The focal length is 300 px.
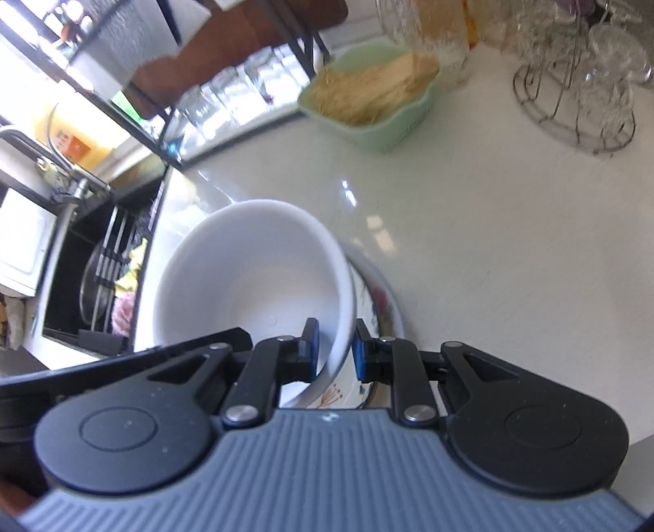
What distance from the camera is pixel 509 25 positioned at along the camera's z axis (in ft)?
0.726

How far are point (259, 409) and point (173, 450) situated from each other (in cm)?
2.1

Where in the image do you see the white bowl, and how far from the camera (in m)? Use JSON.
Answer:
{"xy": [254, 278], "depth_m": 0.174}

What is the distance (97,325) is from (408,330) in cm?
65.9

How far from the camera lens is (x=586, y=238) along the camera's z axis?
0.643 feet

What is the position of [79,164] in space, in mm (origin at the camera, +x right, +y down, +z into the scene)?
(-717, -247, 613)

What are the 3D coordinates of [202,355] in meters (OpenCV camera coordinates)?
(-0.038, 0.031, 0.080)

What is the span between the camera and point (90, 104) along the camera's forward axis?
0.551 m

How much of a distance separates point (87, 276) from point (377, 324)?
1053mm

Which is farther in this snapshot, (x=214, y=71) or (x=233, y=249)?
(x=214, y=71)

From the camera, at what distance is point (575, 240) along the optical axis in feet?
0.658

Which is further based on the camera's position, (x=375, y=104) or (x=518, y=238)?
(x=375, y=104)

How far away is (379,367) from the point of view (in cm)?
9.4

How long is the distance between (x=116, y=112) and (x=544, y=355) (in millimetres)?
595

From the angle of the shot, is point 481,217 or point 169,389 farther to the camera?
point 481,217

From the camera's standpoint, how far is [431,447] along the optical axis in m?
0.044

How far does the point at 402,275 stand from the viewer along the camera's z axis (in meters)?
0.258

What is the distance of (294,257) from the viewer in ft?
0.532
